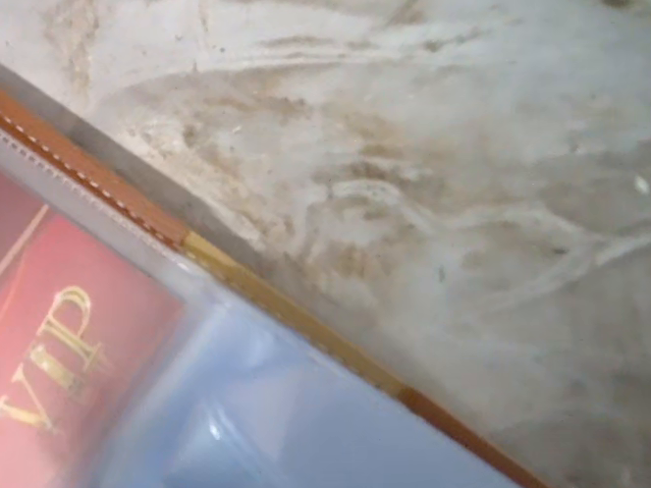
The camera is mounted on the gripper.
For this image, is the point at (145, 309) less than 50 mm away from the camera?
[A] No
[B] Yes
A
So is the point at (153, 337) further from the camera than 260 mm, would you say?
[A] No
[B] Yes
A
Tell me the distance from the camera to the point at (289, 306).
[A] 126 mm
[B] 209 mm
A
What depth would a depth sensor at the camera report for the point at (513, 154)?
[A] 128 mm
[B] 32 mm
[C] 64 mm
A
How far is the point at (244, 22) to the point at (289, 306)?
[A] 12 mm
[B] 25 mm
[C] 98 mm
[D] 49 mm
D
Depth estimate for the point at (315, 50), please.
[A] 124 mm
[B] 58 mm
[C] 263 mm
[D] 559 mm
A
